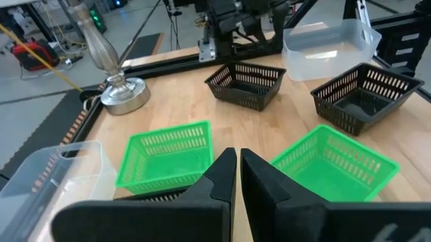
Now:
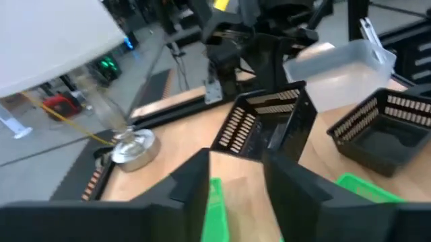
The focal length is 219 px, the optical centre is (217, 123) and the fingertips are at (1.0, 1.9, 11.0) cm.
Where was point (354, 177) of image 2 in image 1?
[328, 128]
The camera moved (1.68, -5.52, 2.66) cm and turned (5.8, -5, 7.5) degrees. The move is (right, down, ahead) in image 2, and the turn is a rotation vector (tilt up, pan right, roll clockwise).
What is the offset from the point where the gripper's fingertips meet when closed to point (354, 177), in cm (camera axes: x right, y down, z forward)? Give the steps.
In image 1: (328, 128)
Lens distortion: small
With the camera's turn undone = (328, 128) rotated by (-5.8, 5, -7.5) degrees = (355, 134)
Disparity in y = 134 - 177 = -43 px
Pixels from centre = 134 - 123 = 11 px
Depth = (focal length * move down - pixels from centre * move ahead) / disparity = (219 * (-5.52) - 11 * 2.66) / (-43) = (-1208.88 - 29.26) / (-43) = -1238.14 / (-43) = 28.8 cm
Right of the camera: about 18.3 cm
Down from the camera: about 7.3 cm
From the fingertips = (right, down, depth) - fingertips = (18.3, 7.3, 28.8) - (1.0, 1.9, 11.0) = (17.3, 5.4, 17.8) cm
Between the fingers? no
